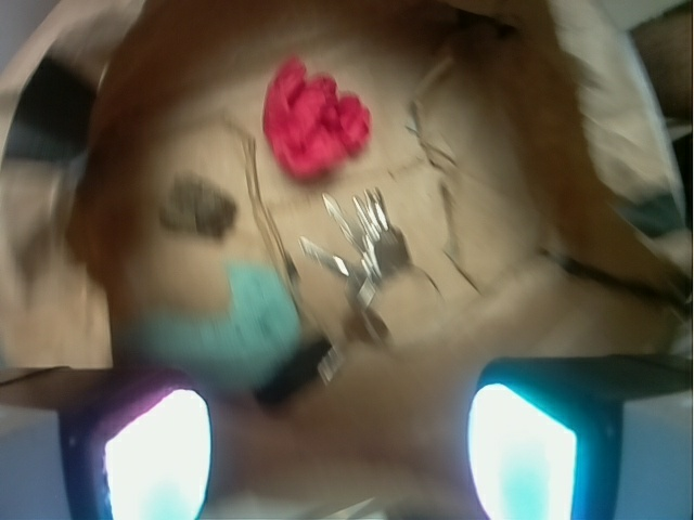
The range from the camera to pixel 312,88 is 21.0cm.
